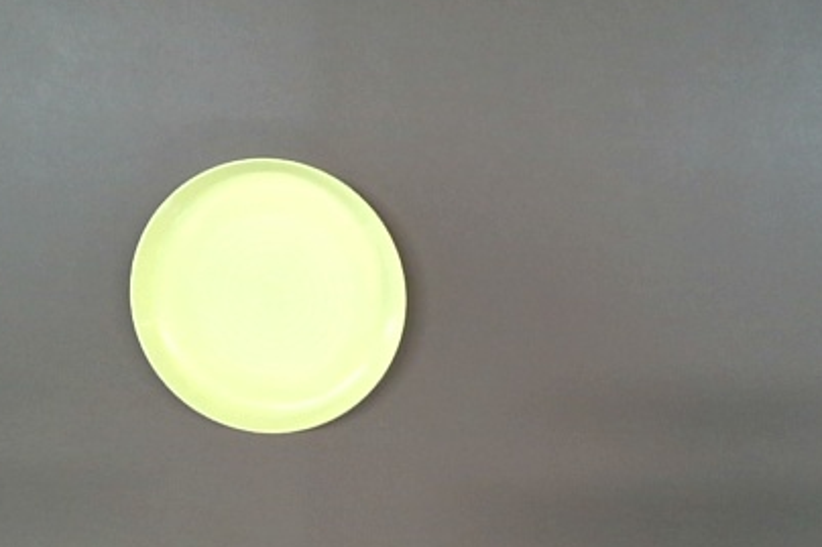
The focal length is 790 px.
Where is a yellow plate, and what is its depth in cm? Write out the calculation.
Pixel: (267, 283)
Endpoints: (170, 197), (366, 393)
Apparent size = sqrt((366 - 170)^2 + (393 - 197)^2) = 277 px
True size ≈ 18.5 cm
Depth = focal length * true size / apparent size = 790 * 18.5 / 277 = 52.8 cm
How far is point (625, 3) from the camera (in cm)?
50.6
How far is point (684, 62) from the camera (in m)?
0.512
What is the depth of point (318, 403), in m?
0.550
